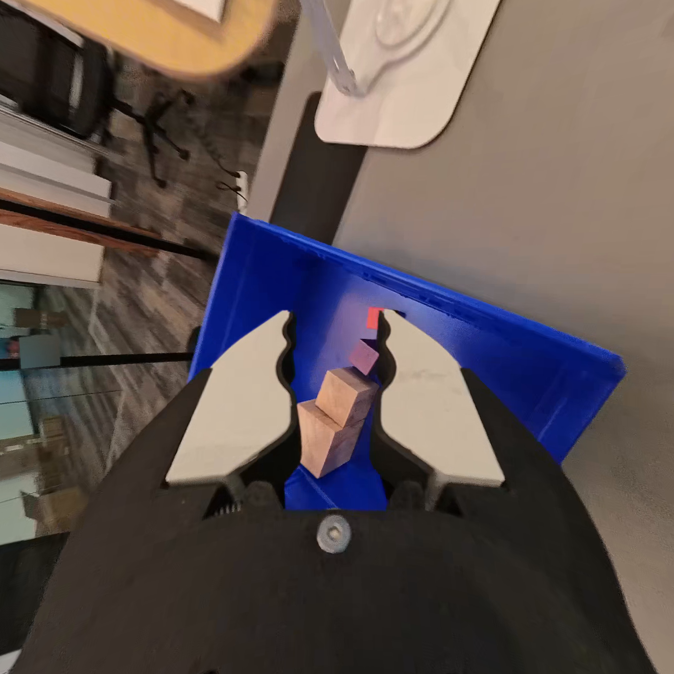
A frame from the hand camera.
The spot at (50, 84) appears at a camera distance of 175.4 cm.
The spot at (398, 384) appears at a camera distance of 8.5 cm.
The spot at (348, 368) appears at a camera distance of 28.4 cm.
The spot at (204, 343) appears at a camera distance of 29.5 cm.
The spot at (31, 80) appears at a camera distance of 169.3 cm.
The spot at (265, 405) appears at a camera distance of 7.8 cm.
